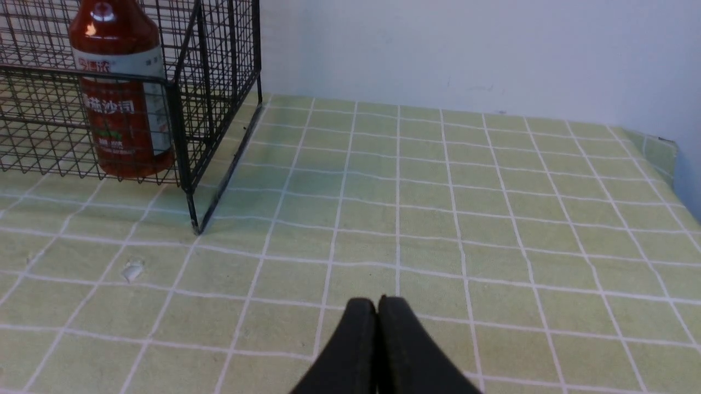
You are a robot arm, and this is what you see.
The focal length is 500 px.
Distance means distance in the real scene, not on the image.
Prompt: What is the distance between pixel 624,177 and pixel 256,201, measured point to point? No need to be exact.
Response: Best guess: 35 centimeters.

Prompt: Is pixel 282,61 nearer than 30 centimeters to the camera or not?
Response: No

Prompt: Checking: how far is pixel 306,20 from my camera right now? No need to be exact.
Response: It's roughly 53 centimeters from the lens.

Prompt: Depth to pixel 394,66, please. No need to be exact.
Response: I'd say 55 centimeters.

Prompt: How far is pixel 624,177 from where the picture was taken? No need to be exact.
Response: Its depth is about 48 centimeters.

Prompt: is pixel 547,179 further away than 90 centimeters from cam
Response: No

